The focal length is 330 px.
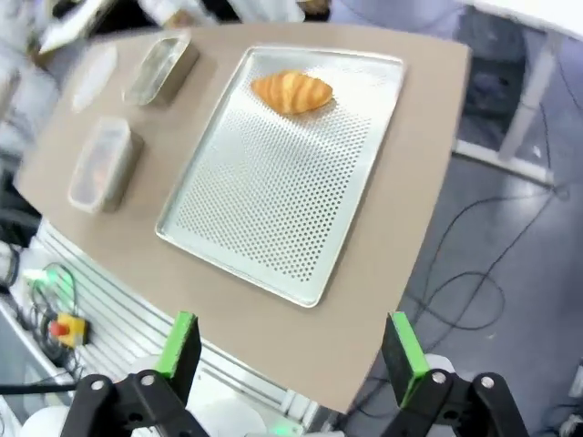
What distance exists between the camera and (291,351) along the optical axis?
425 mm

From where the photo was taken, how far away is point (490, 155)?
3.873ft

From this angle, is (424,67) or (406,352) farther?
(424,67)

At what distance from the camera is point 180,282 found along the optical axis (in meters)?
0.507

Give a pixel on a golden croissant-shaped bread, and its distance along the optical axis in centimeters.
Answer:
(291,91), 48.0 centimeters

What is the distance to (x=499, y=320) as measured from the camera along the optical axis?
1.054 metres

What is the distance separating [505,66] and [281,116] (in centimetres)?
92.1

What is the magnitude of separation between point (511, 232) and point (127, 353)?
1359mm

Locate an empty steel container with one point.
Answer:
(162, 68)

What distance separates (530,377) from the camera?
0.956m

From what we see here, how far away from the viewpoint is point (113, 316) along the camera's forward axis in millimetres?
719

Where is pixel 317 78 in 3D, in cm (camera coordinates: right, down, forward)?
(3.8, -22.7, 48.0)

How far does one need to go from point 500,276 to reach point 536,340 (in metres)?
0.316

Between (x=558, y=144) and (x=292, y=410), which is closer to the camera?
(x=292, y=410)

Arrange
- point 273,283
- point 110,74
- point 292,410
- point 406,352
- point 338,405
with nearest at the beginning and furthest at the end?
point 406,352
point 338,405
point 273,283
point 292,410
point 110,74

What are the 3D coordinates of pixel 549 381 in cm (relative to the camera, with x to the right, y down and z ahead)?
(103.0, 63.1, 92.0)

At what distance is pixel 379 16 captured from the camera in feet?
5.223

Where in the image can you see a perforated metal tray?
[283,201]

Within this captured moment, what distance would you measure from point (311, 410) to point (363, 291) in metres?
0.270

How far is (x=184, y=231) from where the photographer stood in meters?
0.528
